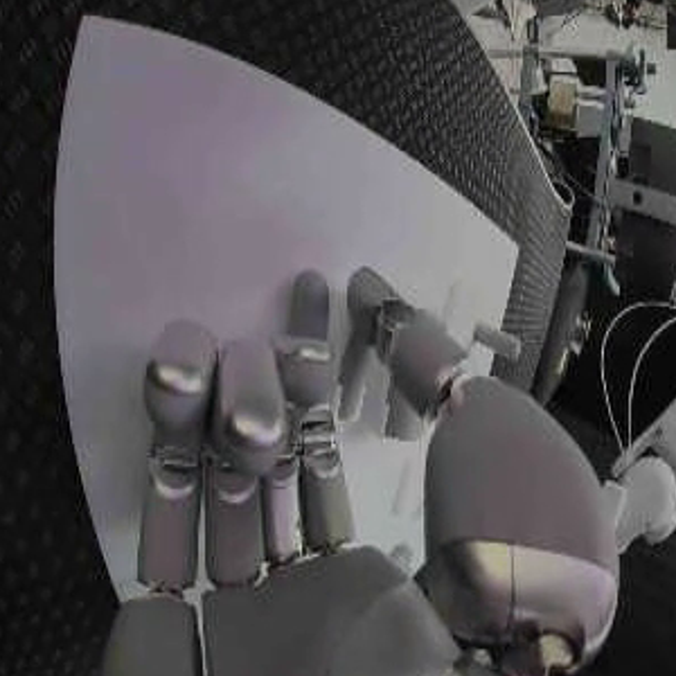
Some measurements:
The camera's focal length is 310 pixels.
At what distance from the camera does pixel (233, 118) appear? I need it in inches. About 3.7 inches.
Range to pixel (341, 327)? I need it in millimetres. It's roughly 153 millimetres from the lens.
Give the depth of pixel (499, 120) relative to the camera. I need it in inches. Roughly 8.7 inches from the viewpoint.
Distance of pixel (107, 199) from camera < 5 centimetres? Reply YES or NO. NO.
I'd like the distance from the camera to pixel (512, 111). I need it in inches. 9.3 inches or so.
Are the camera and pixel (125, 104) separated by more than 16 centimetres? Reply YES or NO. NO.
